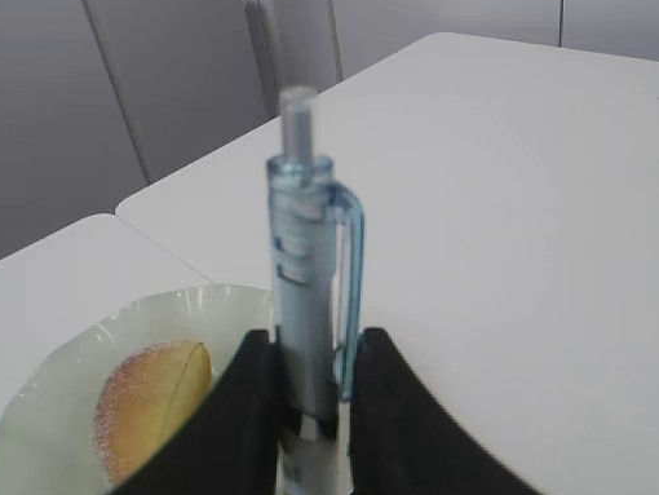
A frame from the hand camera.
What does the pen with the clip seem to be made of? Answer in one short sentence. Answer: It seems to be made of translucent bluish plastic.
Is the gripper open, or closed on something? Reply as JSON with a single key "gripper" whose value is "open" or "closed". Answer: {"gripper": "closed"}
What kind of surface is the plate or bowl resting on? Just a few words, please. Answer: a plain white tabletop
Seen from the camera, which is farther off, the spot at column 153, row 402 or point column 408, row 397? Return JSON. Answer: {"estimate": "spot at column 153, row 402"}
